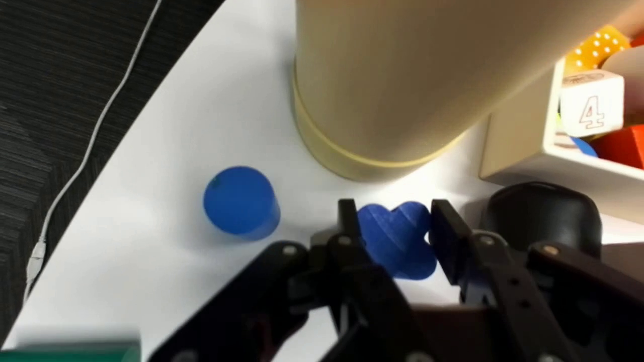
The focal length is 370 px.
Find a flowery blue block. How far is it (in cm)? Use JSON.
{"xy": [397, 246], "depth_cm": 16.9}
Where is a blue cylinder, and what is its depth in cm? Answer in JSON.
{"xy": [236, 201], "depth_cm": 14.8}
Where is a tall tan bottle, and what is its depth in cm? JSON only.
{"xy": [372, 101], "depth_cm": 12.0}
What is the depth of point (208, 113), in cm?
22.6
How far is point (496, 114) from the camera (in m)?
0.23
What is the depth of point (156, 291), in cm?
20.5
